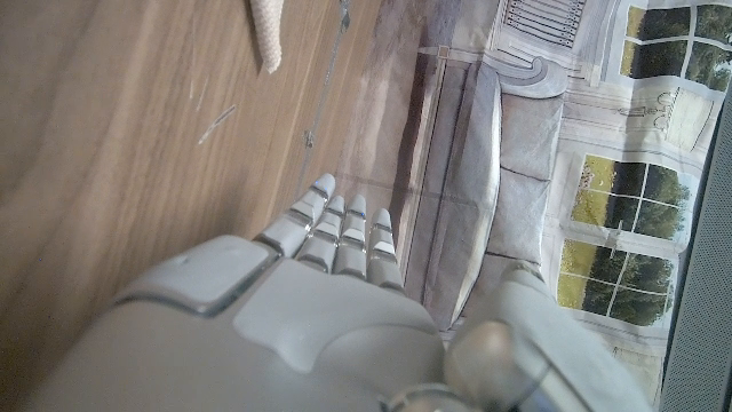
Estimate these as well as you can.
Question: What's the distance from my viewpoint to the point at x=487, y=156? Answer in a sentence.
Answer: Seen from the camera, the point at x=487, y=156 lies at a depth of 58.2 centimeters.

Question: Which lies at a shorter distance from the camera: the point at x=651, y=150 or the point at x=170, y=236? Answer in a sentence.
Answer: Looking at the point at x=651, y=150 and the point at x=170, y=236, what sits nearer the lens is the point at x=170, y=236.

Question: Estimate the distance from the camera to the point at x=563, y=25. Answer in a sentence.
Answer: The depth of the point at x=563, y=25 is 60.9 centimeters.

